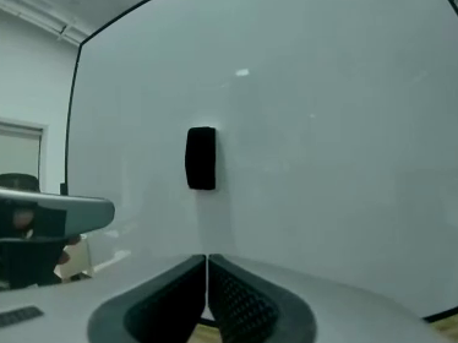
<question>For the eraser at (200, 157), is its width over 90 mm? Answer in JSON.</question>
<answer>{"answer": false}</answer>
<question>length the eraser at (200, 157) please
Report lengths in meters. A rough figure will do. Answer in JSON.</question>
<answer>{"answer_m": 0.11}</answer>
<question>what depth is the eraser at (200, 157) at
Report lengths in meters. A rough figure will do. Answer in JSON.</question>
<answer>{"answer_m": 0.32}</answer>
